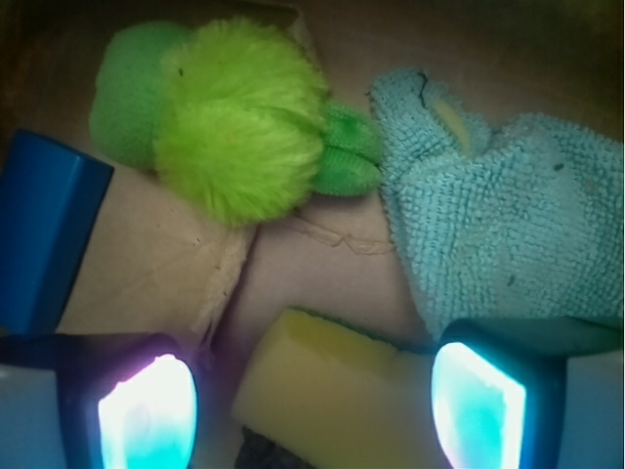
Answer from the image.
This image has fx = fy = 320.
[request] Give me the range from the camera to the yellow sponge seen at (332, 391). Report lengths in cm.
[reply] 8.0 centimetres
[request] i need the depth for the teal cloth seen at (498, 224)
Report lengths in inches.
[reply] 3.3 inches
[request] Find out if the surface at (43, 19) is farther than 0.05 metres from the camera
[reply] Yes
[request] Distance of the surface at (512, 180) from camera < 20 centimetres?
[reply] Yes
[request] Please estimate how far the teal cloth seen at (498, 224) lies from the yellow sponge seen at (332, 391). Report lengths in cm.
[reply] 6.1 centimetres
